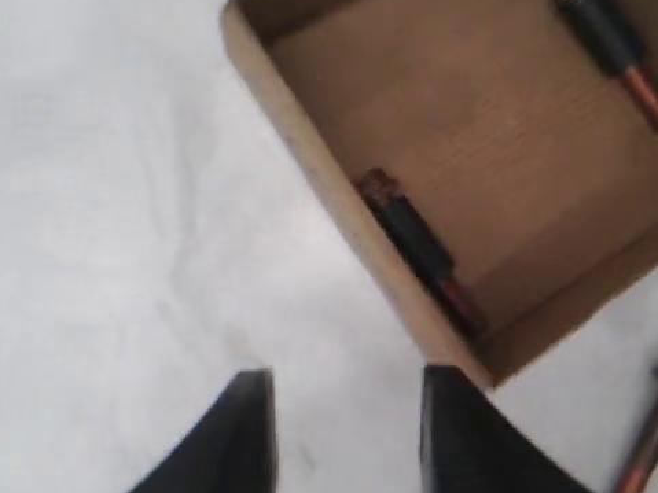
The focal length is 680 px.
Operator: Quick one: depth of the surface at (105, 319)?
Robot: 26.4 centimetres
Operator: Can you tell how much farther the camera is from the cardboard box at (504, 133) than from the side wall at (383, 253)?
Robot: 6.3 centimetres
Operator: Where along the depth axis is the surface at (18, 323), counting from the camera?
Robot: 26.1 centimetres
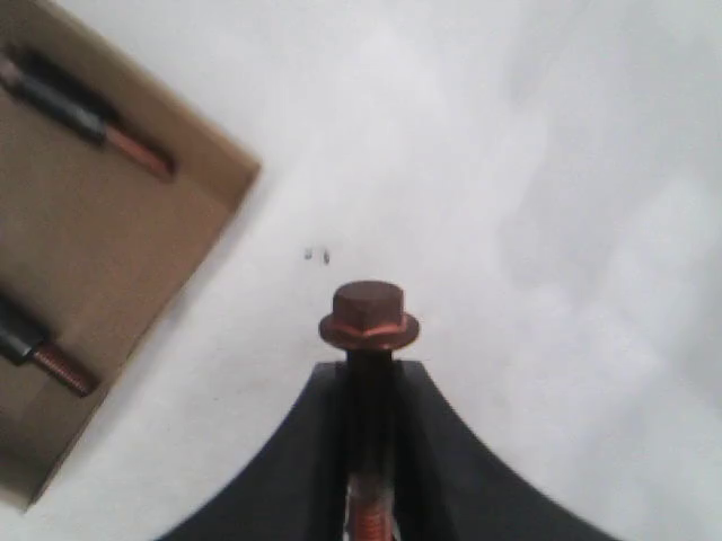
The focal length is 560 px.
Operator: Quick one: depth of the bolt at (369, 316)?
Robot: 9.7 centimetres
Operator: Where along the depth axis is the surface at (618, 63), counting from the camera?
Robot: 29.3 centimetres
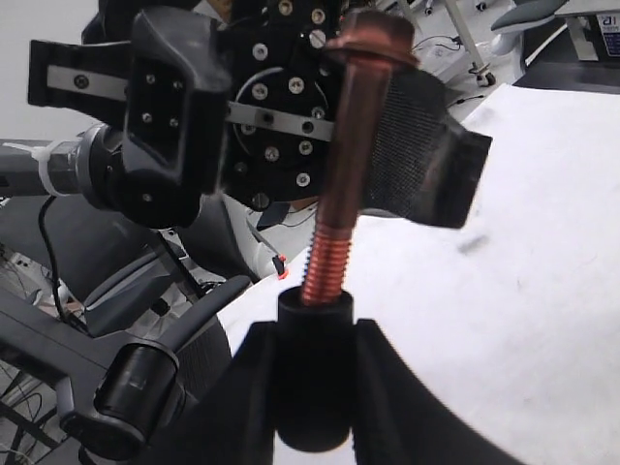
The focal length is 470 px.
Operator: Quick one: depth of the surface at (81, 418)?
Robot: 40.7 centimetres
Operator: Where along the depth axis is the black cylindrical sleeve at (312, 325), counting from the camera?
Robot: 9.9 centimetres
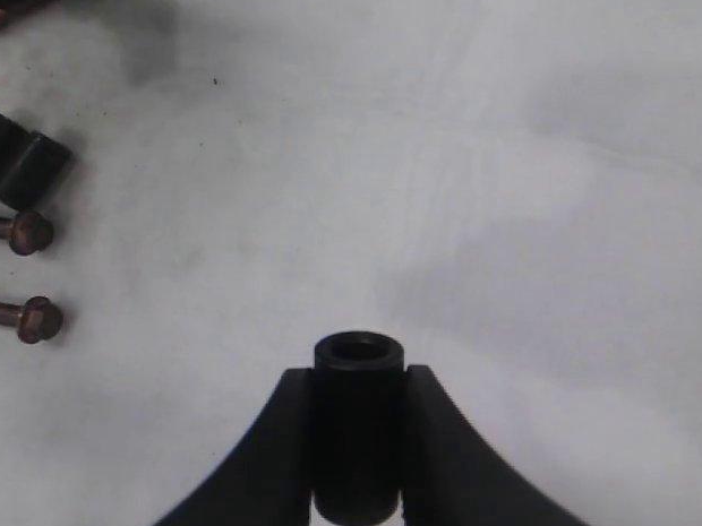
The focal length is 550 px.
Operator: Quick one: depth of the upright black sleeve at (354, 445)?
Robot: 10.4 centimetres
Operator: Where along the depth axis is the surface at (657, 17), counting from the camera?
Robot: 24.8 centimetres
